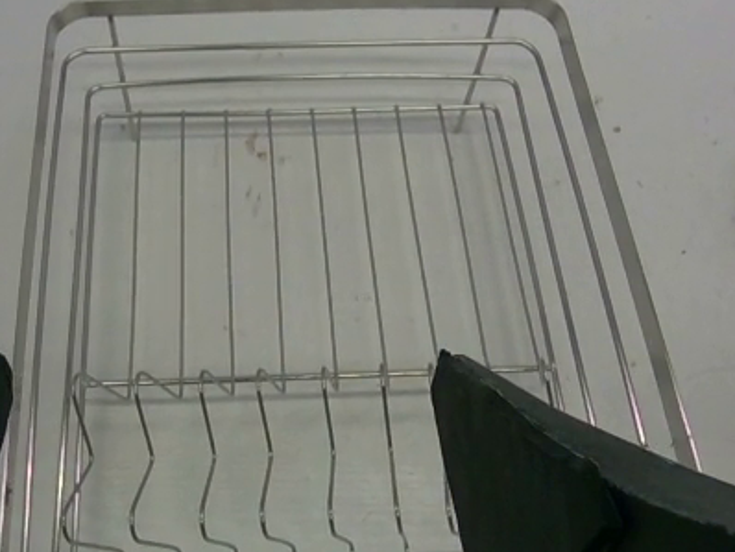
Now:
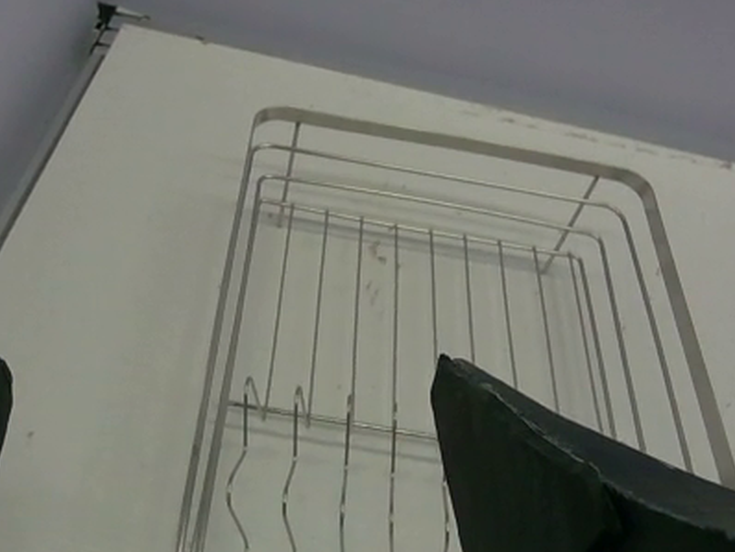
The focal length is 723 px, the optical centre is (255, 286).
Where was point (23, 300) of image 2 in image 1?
out of view
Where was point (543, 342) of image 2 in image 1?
[462, 220]
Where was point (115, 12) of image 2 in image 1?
out of view
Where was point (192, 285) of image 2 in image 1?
[38, 237]
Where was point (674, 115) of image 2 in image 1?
out of view
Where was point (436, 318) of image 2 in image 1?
[326, 216]
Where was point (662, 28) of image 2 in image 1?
out of view
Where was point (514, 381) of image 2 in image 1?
[429, 277]
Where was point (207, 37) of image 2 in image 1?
out of view
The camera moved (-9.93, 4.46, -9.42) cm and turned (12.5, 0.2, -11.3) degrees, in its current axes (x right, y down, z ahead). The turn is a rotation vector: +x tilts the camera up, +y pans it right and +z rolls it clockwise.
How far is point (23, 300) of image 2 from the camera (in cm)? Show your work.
Match in image 1: out of view, so can't triangulate
Estimated depth ≈ 55.1 cm
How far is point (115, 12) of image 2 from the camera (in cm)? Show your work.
Match in image 1: out of view, so can't triangulate
Estimated depth ≈ 78.9 cm
